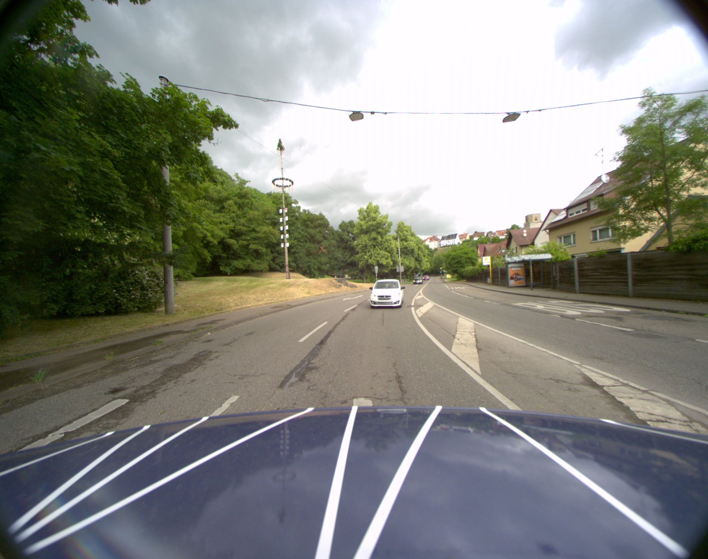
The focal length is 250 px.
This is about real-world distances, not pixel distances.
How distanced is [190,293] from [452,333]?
17656 mm

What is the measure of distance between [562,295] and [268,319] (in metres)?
16.4

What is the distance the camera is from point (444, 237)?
122 ft

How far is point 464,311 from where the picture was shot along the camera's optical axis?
11.7 meters

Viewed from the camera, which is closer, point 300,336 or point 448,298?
point 300,336

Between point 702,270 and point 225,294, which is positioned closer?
point 702,270

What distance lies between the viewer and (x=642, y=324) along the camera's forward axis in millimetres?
7344

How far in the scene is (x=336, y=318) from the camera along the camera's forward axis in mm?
10750

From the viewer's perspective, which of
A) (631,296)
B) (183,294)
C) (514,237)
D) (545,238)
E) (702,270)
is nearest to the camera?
(702,270)

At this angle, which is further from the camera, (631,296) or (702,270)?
(631,296)

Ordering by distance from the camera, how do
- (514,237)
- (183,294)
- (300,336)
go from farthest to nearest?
(514,237) > (183,294) > (300,336)

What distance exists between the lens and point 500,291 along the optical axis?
66.9ft

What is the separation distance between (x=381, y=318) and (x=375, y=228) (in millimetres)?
35602

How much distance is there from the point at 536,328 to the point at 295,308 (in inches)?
440

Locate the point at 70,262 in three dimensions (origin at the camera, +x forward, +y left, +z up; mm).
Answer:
(6393, 7323, 497)

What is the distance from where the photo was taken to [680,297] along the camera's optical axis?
9.53 m

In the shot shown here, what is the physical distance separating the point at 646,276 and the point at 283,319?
1580 centimetres

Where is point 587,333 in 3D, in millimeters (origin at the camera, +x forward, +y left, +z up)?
(6854, -6412, -1426)

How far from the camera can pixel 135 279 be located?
10.2 meters

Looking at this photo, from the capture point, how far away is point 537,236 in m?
42.7

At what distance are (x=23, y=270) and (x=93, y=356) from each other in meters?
2.68

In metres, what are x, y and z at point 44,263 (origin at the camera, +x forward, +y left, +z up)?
(5.73, 7.18, 0.43)

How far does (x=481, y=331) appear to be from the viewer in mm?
7374
